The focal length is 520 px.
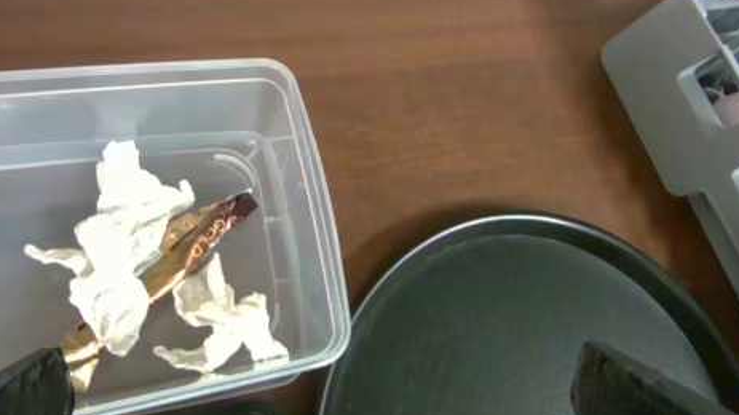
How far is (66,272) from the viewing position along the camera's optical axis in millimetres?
338

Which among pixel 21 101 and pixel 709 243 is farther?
pixel 709 243

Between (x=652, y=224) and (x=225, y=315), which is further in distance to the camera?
(x=652, y=224)

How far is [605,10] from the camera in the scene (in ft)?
1.893

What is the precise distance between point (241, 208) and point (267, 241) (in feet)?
0.144

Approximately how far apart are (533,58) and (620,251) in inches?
8.07

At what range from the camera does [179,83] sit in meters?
0.315

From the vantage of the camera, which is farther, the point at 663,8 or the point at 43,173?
the point at 663,8

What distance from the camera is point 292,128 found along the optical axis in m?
0.316

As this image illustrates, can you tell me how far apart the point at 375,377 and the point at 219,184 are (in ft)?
0.601

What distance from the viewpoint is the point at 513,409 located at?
0.397 metres

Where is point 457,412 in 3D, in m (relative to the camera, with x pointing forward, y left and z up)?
(0.384, -0.062, -0.147)

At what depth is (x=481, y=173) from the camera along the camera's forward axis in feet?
1.515

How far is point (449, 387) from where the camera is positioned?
1.273 feet

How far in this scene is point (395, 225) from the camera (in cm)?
42.2

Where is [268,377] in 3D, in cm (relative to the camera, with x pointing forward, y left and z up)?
(29.1, 5.7, -9.6)

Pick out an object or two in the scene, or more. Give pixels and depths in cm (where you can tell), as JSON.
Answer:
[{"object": "clear box", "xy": [294, 189]}, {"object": "white napkin", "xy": [125, 245], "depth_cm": 31.8}, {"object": "brown wrapper", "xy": [205, 232], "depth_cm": 34.2}]

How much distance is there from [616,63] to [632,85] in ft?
0.094
